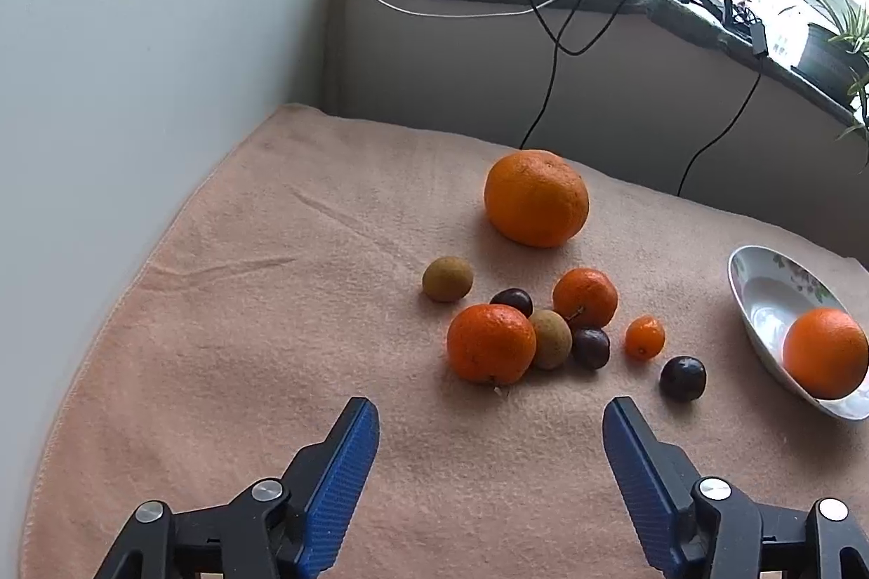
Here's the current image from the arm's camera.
How wide do my fingers need to spread to hold the large orange located at (x=536, y=201)? Reply in plain English.

That'd be about 6.7 cm.

